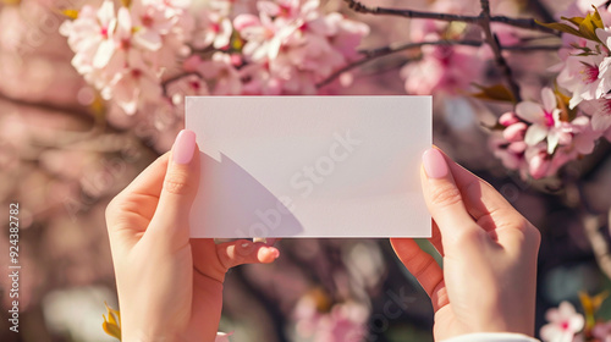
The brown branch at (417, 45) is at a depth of 429 mm.
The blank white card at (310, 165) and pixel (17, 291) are 363 mm apart.
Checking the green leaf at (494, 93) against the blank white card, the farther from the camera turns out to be the green leaf.
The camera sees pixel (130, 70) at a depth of 420 mm.
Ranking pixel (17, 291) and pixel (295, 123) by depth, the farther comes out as pixel (17, 291).
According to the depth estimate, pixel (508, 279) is 297 mm from the camera.
